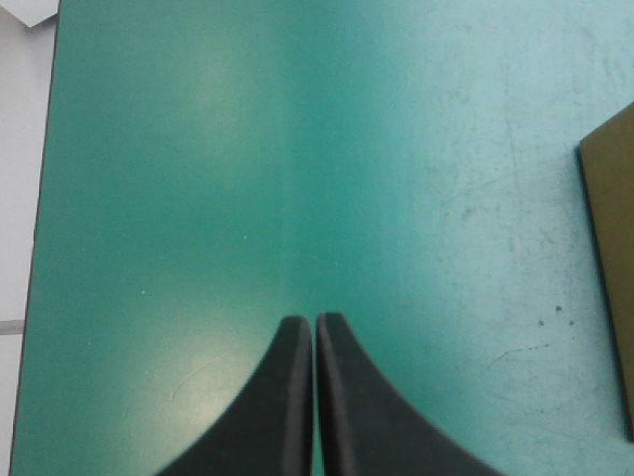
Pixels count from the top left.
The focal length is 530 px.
nearer the camera? the spot at pixel 221,204 or the spot at pixel 9,142
the spot at pixel 221,204

Depth of the spot at pixel 411,391 from the viewer?
13.4 inches

The spot at pixel 117,111 or the spot at pixel 490,287: which one is farther away from the camera?
the spot at pixel 117,111

From the camera, how far is the spot at pixel 383,235?
14.1 inches

